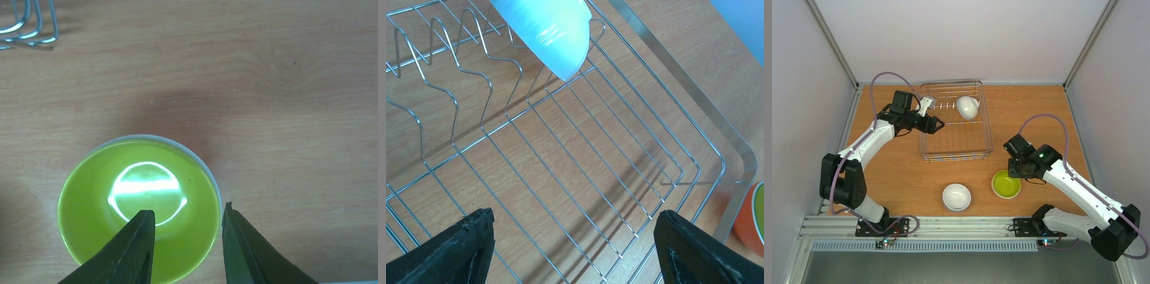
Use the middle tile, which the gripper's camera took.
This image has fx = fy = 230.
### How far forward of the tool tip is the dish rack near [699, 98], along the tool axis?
about 0.182 meters

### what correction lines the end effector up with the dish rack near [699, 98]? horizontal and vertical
right by 0.137 meters and up by 0.003 meters

